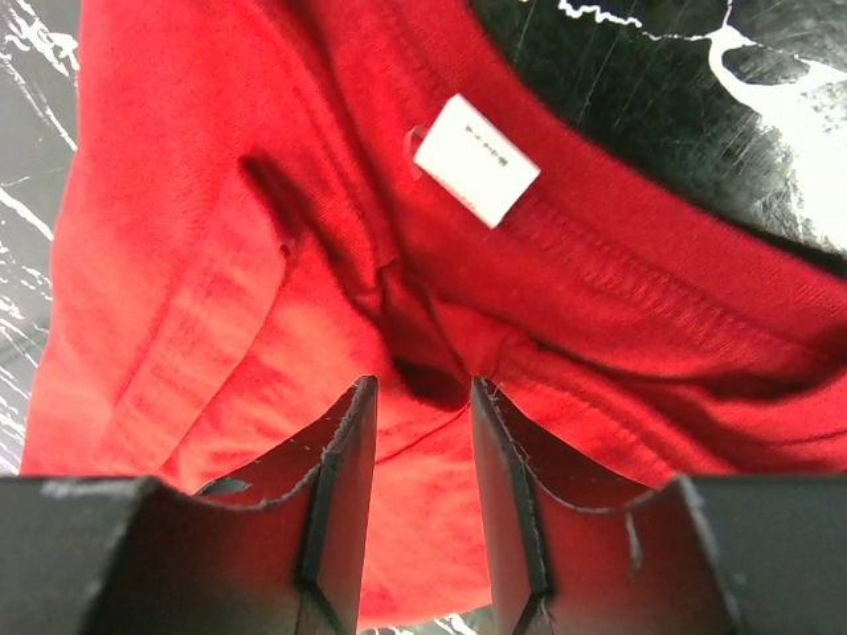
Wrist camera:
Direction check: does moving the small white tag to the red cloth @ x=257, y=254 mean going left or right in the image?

left

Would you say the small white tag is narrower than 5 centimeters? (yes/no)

yes

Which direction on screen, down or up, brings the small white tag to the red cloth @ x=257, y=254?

down

